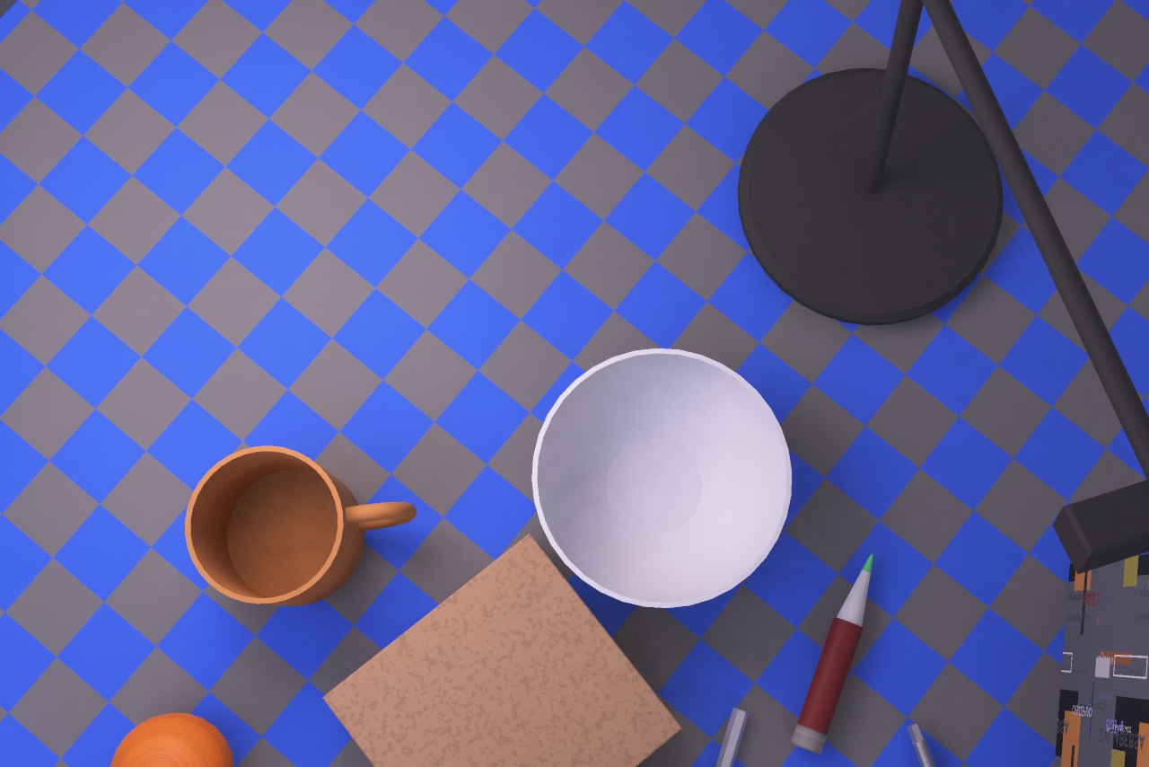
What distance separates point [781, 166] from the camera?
34.4 inches
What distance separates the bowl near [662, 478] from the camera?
33.5 inches
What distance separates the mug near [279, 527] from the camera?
33.1 inches
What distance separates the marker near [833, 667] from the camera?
32.2 inches
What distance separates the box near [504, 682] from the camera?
30.2 inches
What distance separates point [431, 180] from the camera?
34.9 inches
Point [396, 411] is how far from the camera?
33.8 inches
